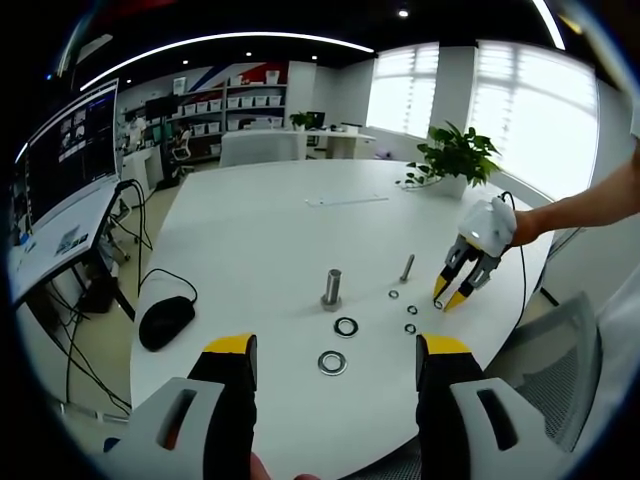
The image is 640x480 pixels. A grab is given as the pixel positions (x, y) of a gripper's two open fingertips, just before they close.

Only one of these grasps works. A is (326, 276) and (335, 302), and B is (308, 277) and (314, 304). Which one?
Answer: A

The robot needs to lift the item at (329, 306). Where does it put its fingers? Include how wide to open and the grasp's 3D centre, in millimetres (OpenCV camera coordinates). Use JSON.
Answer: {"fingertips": [[313, 285], [351, 291]], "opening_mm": 57, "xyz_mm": [0, 65, 306]}

